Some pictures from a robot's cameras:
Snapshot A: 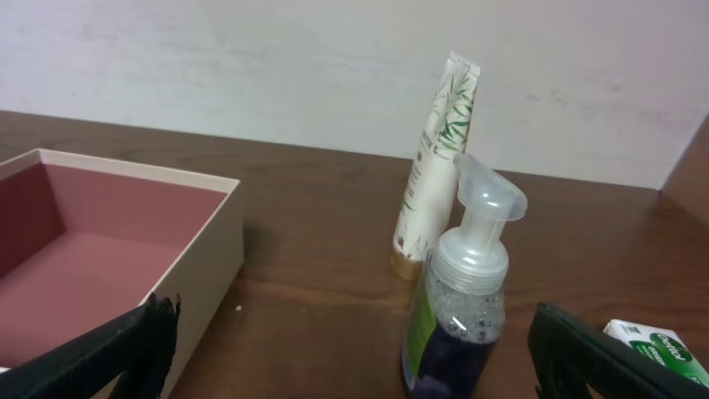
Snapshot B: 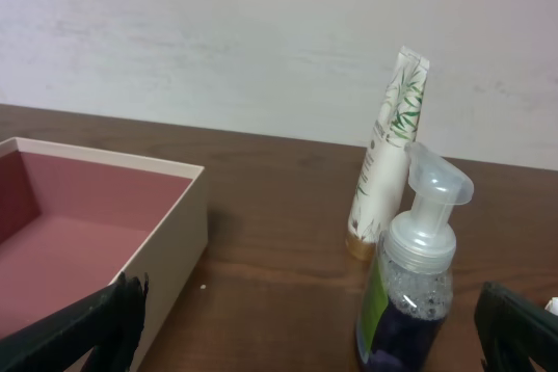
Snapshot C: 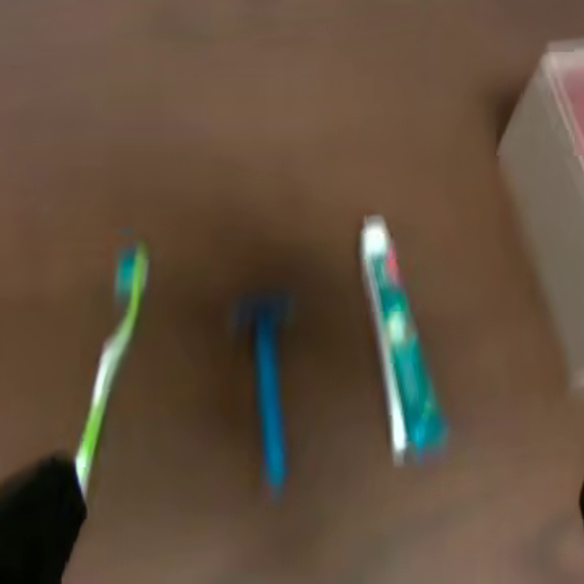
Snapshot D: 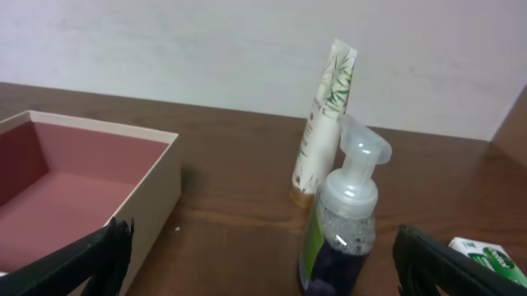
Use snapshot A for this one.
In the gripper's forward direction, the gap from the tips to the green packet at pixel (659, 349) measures 5.2 inches.
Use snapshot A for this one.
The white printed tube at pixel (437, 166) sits 8.6 inches from the gripper's fingertips.
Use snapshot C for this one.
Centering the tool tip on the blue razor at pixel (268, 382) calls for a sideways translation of 1.2 inches left.
